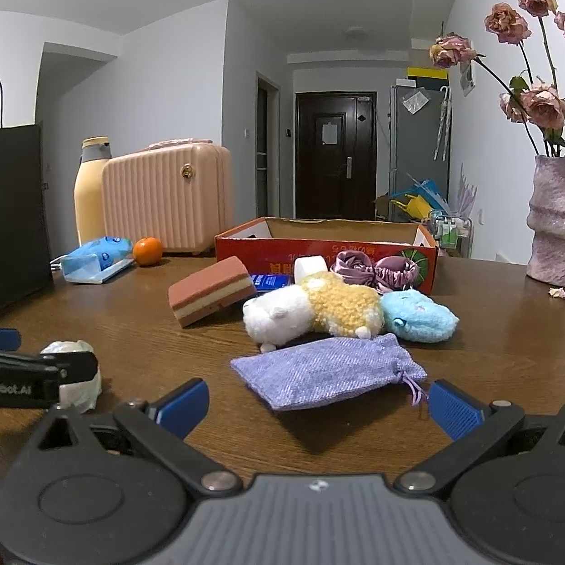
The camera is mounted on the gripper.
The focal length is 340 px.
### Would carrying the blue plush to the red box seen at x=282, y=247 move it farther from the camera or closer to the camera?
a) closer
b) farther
b

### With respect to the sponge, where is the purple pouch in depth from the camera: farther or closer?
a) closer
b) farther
a

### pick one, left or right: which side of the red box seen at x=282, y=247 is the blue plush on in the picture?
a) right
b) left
a

